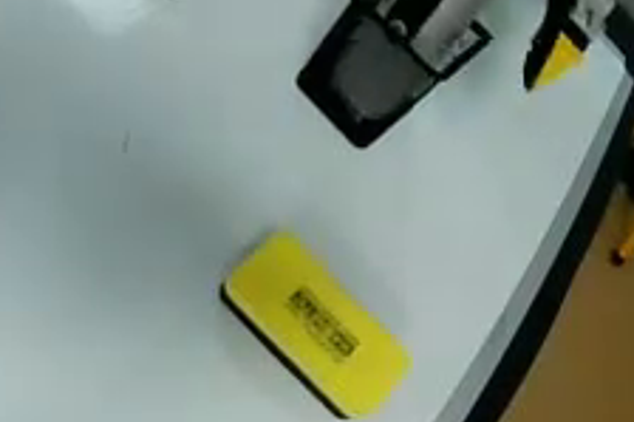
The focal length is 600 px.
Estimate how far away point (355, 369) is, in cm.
32.2
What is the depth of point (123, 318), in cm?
31.3
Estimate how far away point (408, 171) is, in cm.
42.3
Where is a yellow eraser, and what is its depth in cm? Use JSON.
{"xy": [287, 293], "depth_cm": 32.4}
